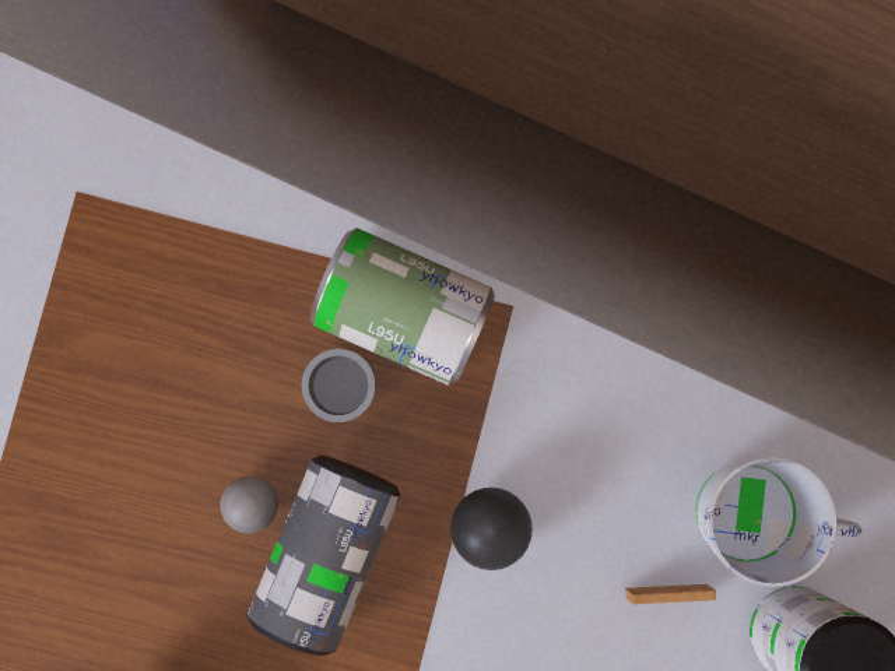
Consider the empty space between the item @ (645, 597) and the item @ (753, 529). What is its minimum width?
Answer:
about 2 cm
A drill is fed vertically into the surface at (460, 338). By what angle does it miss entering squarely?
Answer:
about 10 degrees
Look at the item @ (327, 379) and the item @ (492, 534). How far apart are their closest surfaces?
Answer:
about 9 cm
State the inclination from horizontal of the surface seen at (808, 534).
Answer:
about 84 degrees
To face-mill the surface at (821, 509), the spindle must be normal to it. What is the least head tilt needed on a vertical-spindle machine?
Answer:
about 85 degrees
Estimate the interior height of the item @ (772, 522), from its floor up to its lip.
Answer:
about 6 cm
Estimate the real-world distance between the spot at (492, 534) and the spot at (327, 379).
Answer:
about 16 cm
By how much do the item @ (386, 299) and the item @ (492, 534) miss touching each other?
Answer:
about 8 cm
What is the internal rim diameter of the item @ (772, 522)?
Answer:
about 8 cm
